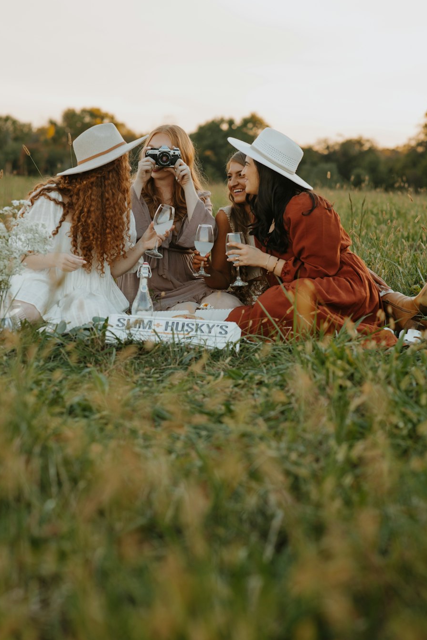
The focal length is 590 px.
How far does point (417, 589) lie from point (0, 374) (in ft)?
6.05

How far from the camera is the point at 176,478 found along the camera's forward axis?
1.77m

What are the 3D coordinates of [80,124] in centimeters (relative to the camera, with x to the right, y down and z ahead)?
(-585, -860, 2610)

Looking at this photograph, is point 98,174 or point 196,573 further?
point 98,174

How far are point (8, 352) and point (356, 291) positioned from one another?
1979 mm

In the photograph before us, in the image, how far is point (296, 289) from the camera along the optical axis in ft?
10.9

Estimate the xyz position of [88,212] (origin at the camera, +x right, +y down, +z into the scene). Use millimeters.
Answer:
(-741, -633, 3506)

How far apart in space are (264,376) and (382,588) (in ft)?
4.50

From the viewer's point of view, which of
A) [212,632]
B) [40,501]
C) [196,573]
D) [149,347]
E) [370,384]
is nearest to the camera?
[212,632]

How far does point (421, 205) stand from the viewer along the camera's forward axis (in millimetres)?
7929

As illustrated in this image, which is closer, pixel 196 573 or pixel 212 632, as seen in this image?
pixel 212 632

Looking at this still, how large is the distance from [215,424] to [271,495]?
1.77 ft

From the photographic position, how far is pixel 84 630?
1166 millimetres

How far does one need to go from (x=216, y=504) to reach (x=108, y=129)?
2.54 metres

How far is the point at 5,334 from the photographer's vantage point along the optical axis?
274 cm

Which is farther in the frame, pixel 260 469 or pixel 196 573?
pixel 260 469

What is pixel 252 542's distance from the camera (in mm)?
1470

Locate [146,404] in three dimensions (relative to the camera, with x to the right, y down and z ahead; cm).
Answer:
(-26, 33, 233)

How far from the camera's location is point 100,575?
1.41m

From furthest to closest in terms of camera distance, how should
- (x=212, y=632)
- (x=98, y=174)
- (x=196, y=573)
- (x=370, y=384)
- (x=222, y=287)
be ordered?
(x=222, y=287) > (x=98, y=174) > (x=370, y=384) > (x=196, y=573) > (x=212, y=632)

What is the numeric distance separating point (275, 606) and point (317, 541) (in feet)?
1.20

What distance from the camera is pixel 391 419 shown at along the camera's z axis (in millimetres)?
2094

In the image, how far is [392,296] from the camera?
12.7 ft
